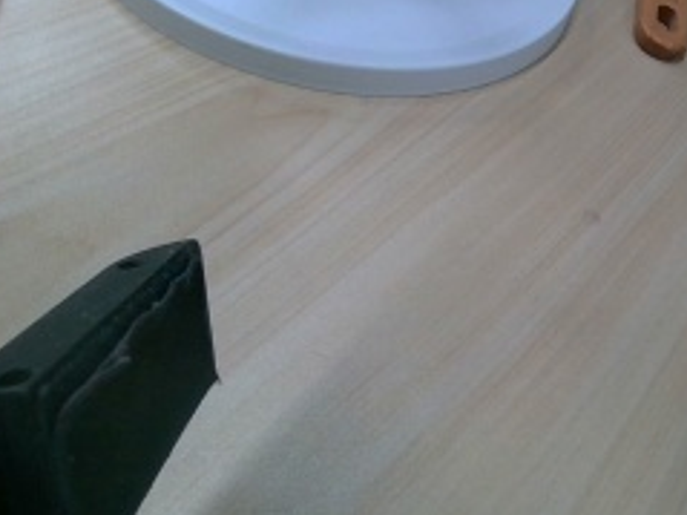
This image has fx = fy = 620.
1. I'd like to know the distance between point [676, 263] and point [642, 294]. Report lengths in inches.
0.8 in
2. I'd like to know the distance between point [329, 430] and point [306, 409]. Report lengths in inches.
0.3 in
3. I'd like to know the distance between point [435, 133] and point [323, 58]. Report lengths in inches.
1.7 in
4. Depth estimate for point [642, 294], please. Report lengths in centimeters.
Estimated at 17.9 cm.
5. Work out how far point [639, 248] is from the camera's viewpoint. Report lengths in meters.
Maybe 0.189 m.
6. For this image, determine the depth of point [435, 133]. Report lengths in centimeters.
Somewhere near 20.3 cm.
